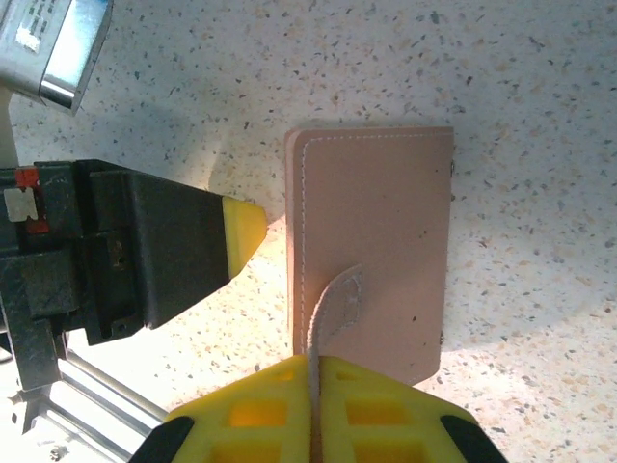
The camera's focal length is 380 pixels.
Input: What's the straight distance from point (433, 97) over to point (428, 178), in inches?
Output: About 1.6 in apart.
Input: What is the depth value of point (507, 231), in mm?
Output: That's 159 mm.
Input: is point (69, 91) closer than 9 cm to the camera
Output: no
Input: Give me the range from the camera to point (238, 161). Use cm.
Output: Estimated at 19.5 cm.
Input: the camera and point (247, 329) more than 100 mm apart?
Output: yes
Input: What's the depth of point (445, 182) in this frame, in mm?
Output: Its depth is about 154 mm.
